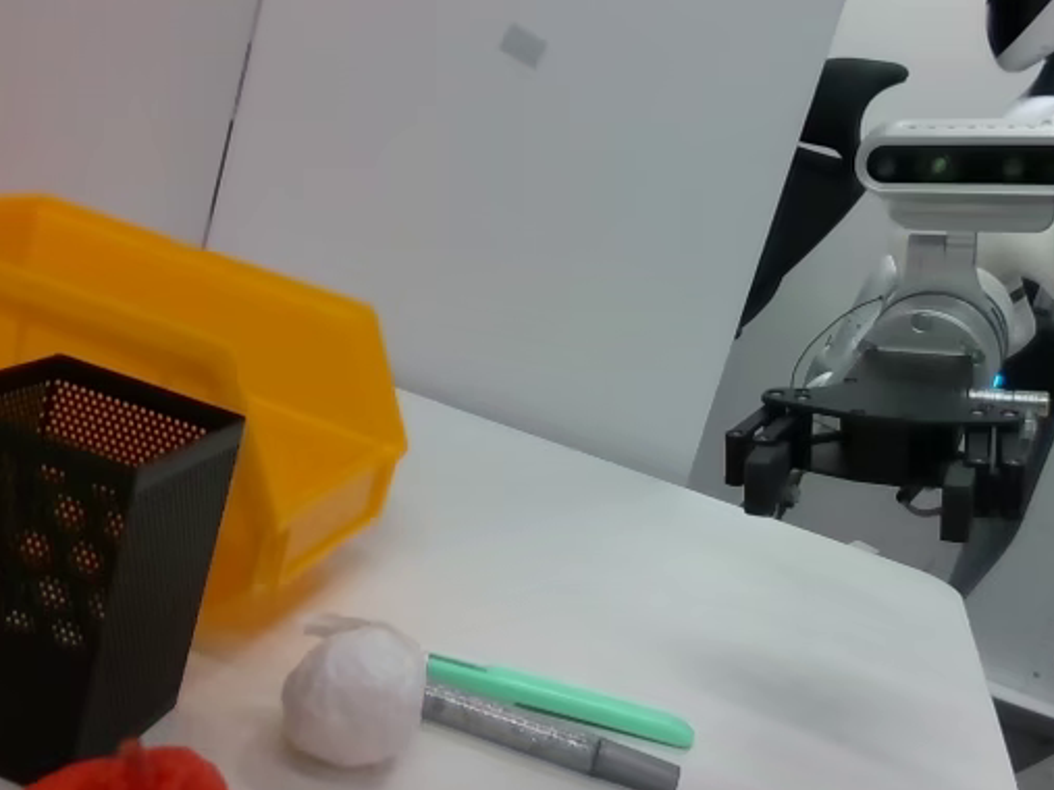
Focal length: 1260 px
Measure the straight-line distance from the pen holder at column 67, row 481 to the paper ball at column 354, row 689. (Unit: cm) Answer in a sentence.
The straight-line distance between the pen holder at column 67, row 481 and the paper ball at column 354, row 689 is 12.2 cm.
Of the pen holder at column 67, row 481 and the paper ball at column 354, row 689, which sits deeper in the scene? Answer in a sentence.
Between the pen holder at column 67, row 481 and the paper ball at column 354, row 689, the one lying at greater depth is the paper ball.
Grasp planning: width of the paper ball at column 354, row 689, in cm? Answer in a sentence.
The true width of the paper ball at column 354, row 689 is 4.7 cm.
